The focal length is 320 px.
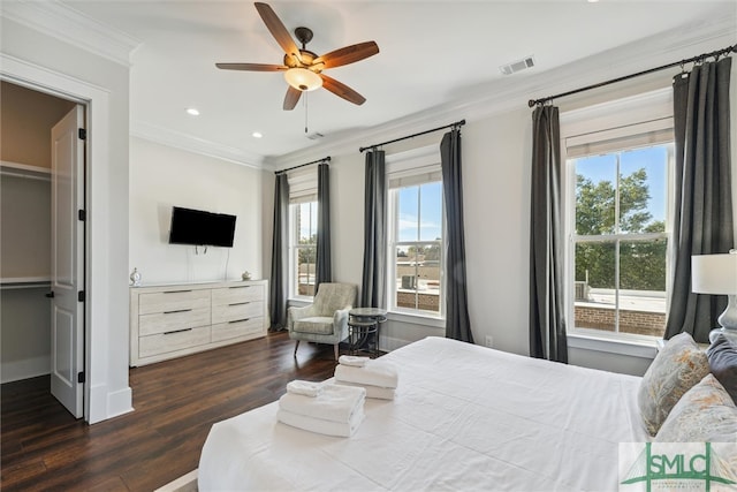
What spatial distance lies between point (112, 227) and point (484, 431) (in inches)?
115

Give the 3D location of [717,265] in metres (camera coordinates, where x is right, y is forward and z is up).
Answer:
(2.02, 1.85, -0.11)

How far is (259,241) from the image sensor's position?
5.55 m

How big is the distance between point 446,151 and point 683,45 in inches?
76.3

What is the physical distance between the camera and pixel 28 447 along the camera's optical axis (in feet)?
6.88

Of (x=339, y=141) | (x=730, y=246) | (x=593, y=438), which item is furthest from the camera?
(x=339, y=141)

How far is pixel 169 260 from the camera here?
4.39 metres

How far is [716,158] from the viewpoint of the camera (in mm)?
2211

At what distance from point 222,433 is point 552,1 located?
3.08 meters

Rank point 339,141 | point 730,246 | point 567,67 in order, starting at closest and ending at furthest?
point 730,246, point 567,67, point 339,141

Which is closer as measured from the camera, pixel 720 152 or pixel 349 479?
pixel 349 479

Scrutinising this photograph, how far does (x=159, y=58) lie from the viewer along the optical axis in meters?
2.70

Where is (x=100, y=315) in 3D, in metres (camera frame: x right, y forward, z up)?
(-2.05, 2.44, -0.53)

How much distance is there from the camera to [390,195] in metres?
4.31

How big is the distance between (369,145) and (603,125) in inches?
102

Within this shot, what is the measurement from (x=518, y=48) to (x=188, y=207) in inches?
174

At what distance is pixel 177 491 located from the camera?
4.83 ft

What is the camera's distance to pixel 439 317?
3.83 meters

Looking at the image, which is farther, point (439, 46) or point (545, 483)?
point (439, 46)

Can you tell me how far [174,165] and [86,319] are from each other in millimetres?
2675

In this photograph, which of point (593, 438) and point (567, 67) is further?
point (567, 67)

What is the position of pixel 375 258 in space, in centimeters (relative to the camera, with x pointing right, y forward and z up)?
(10, 412, -16)

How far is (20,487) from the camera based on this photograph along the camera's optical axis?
1750 millimetres
